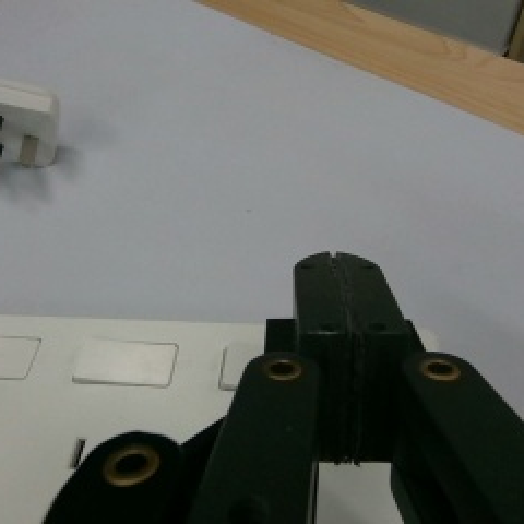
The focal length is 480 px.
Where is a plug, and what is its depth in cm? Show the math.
Pixel: (12, 105)
Edge pixels: (13, 81), (13, 158)
Size in the image = 158 - 81 = 77 px
True size ≈ 3.4 cm
Distance = focal length * true size / size in the image = 480 * 3.4 / 77 = 21.2 cm
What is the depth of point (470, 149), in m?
0.228
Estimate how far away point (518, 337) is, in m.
0.168
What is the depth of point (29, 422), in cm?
13.2
